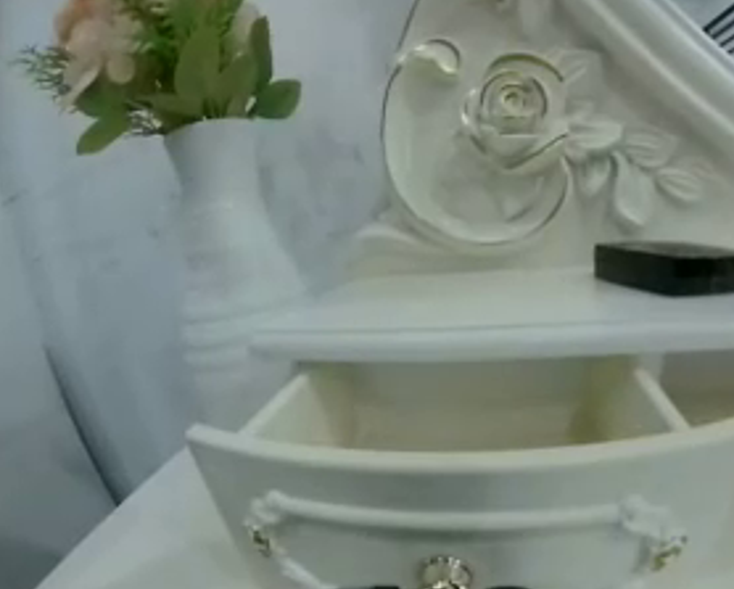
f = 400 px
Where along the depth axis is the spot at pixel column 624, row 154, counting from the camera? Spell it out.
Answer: twenty-two centimetres
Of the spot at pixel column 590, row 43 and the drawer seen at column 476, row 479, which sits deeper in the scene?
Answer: the spot at pixel column 590, row 43
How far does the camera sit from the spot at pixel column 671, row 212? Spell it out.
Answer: twenty-one centimetres
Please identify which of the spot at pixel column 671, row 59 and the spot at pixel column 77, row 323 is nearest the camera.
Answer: the spot at pixel column 671, row 59
